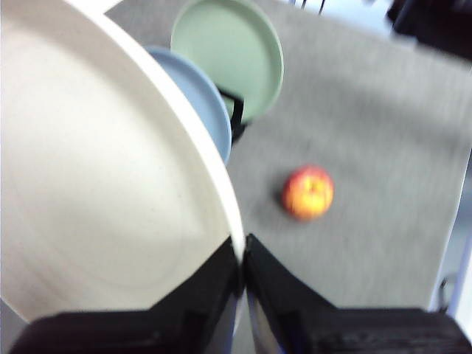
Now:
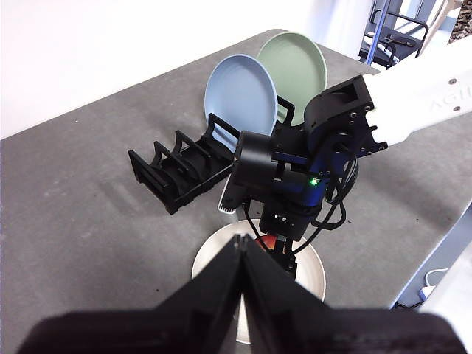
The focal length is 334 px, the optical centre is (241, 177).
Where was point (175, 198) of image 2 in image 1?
hidden
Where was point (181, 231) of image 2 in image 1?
hidden
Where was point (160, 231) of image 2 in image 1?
hidden
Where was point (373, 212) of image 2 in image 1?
[363, 229]
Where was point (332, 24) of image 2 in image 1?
out of view
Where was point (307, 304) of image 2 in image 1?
on the gripper
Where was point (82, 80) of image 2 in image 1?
out of view
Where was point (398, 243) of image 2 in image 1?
[400, 265]
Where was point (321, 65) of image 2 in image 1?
[266, 42]
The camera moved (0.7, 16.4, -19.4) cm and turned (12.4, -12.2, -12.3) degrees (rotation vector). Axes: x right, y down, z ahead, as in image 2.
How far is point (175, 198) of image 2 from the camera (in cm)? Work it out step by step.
In image 1: hidden, so can't triangulate
Estimated depth ≈ 60.5 cm
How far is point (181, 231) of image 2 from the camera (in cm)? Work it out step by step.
In image 1: hidden, so can't triangulate
Estimated depth ≈ 58.7 cm
